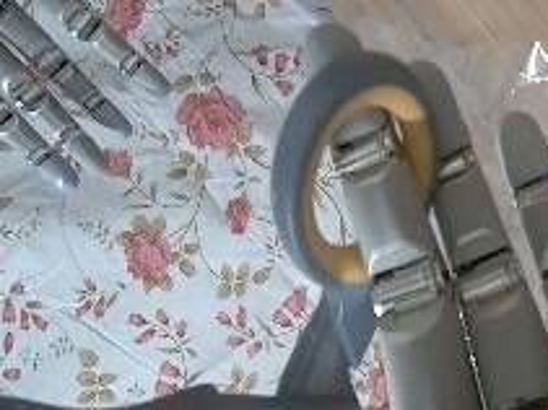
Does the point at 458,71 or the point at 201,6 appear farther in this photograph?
the point at 201,6

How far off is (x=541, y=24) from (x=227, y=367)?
0.586m

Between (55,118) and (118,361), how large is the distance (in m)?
0.440

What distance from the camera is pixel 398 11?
1.621 ft

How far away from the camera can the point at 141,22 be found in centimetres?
88.5

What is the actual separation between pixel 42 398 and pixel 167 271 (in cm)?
20.9

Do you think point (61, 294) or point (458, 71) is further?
point (61, 294)

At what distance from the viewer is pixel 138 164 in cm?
83.2

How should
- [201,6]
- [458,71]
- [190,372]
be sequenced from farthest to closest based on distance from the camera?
1. [201,6]
2. [190,372]
3. [458,71]

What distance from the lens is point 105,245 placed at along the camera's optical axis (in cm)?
81.4

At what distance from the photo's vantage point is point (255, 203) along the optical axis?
0.785m

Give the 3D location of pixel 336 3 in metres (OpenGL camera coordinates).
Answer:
(0.079, 0.214, -0.709)

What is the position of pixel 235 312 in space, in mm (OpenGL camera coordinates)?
(-43, -127, -769)

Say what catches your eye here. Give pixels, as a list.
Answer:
- grey-and-yellow scissors (331, 206)

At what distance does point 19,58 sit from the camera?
1.350ft

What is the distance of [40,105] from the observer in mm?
412

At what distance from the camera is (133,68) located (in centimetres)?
42.2

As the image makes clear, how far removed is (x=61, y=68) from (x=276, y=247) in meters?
0.396
